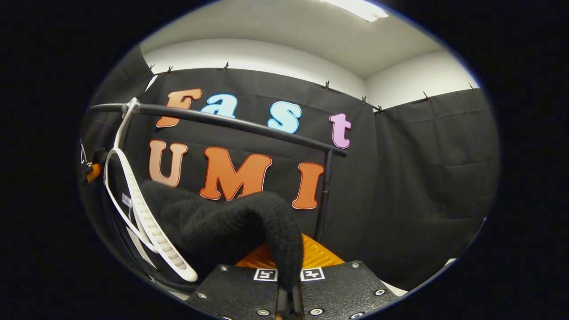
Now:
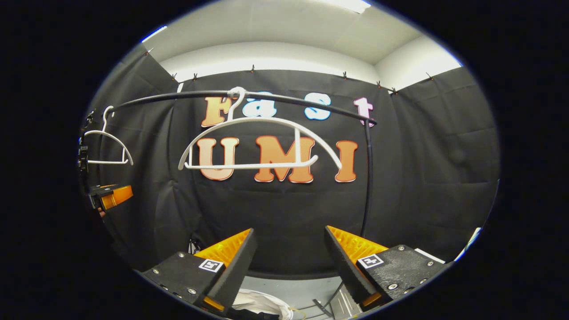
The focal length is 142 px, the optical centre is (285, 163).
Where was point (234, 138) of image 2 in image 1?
[183, 145]
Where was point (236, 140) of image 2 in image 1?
[185, 148]
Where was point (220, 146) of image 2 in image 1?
[169, 152]
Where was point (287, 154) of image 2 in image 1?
[238, 172]
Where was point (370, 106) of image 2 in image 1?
[347, 125]
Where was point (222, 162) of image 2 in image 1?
[169, 171]
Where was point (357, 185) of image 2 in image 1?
[315, 214]
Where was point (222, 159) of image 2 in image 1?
[170, 167]
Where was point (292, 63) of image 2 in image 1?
[273, 66]
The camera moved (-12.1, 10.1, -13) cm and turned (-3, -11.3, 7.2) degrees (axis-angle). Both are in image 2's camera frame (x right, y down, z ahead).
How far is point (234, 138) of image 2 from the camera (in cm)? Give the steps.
Same point in image 1: (183, 145)
Lens distortion: too large to triangulate
Depth ≈ 94.5 cm
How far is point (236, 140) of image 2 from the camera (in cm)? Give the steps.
Same point in image 1: (185, 148)
Lens distortion: too large to triangulate
Depth ≈ 94.5 cm
